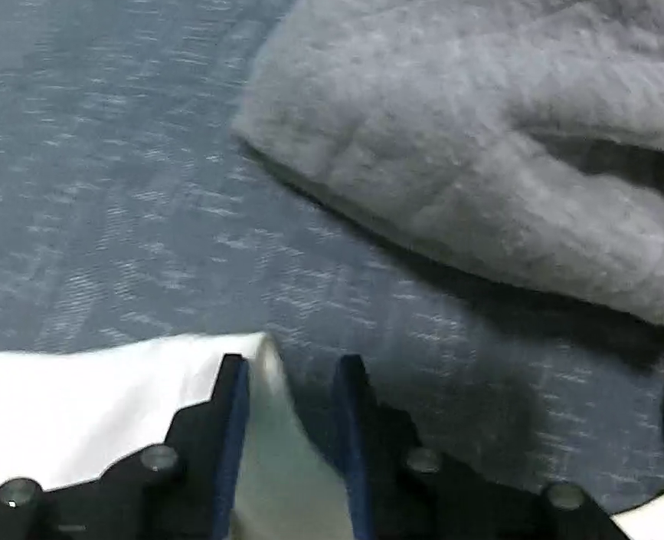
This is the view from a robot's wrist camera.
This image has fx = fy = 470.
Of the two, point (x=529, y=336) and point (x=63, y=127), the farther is point (x=63, y=127).
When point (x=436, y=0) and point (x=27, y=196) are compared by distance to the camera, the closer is point (x=436, y=0).
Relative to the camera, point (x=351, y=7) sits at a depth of 10.9 centimetres.
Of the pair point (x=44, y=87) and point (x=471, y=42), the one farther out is point (x=44, y=87).
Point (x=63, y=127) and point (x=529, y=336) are 20.2 centimetres apart.
